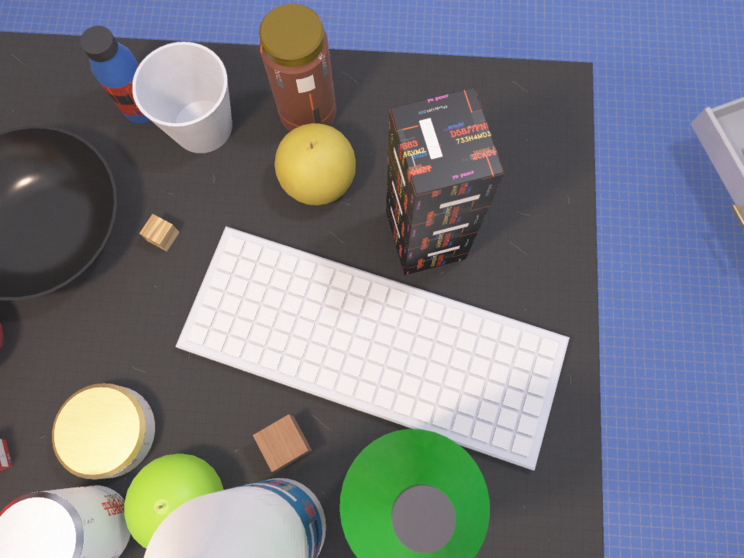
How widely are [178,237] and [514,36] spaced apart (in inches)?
56.32

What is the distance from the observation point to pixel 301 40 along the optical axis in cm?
56.4

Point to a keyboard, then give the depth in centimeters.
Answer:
[377,346], 62.3 centimeters

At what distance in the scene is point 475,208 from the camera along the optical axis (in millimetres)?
516

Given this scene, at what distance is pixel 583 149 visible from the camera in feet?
2.272

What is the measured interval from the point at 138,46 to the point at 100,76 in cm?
12.6

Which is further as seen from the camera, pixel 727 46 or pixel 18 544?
pixel 727 46

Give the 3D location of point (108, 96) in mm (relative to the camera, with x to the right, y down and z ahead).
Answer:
(-289, -200, 714)

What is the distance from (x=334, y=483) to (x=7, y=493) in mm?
306

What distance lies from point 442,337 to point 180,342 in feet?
0.826

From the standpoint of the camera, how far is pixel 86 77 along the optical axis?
72.1 cm

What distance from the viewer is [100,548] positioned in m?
0.530

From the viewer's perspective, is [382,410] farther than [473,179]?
Yes

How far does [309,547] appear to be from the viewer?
45.7 cm

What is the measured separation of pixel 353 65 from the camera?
721 mm

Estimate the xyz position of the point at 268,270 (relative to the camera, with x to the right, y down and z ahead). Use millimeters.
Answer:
(-102, -8, 644)

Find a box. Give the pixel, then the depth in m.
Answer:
(439, 178), 0.457 m

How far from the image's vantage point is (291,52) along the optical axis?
56.1 cm

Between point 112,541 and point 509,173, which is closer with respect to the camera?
point 112,541
